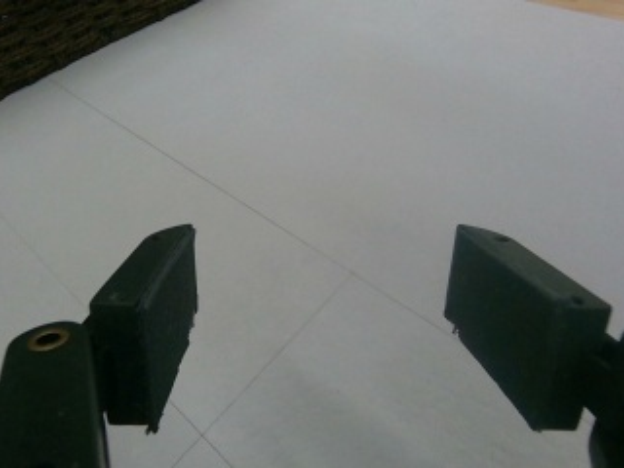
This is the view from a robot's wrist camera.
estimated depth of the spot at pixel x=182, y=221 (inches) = 8.6
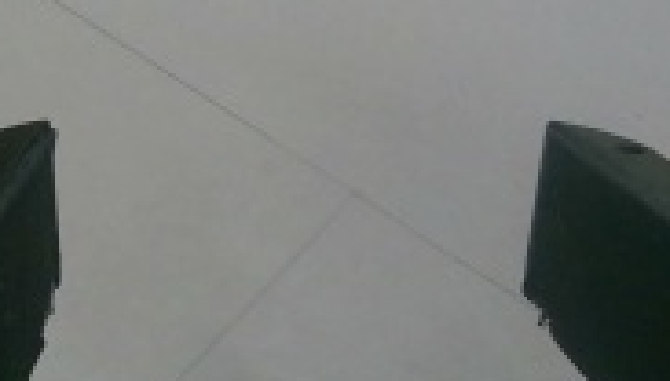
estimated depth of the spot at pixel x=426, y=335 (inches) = 6.9
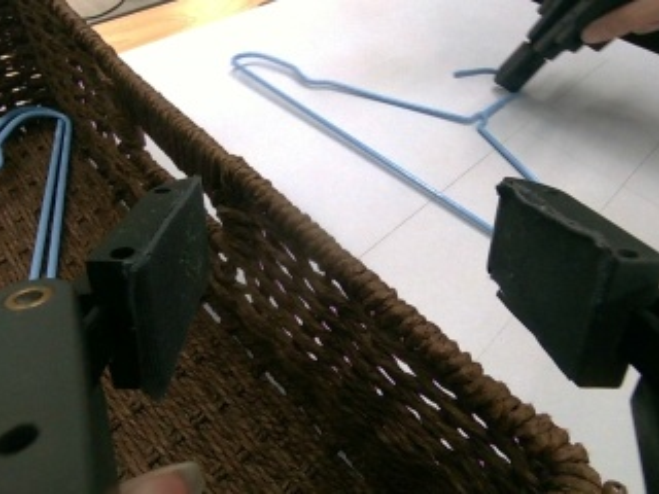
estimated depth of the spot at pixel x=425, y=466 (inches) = 5.9
